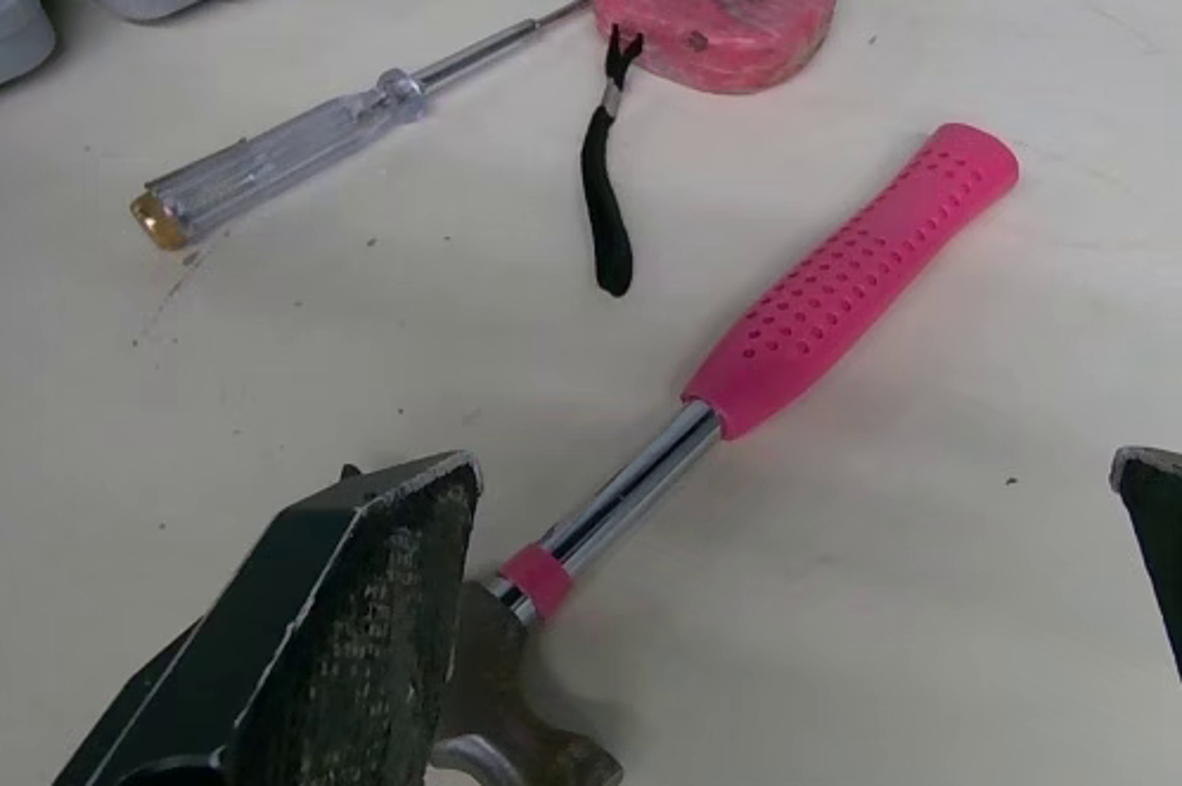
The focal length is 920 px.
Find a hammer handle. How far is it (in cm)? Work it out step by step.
Location: (799, 330)
Edges: (818, 246), (884, 311)
Size in the image = √((884 − 818)² + (311 − 246)²) = 93 px
Physical size ≈ 2.0 cm
Distance = focal length × physical size ÷ size in the image = 920 × 2.0 ÷ 93 = 19.8 cm
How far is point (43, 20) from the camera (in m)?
0.223
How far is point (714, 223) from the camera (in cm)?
21.3
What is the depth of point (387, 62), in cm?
23.3
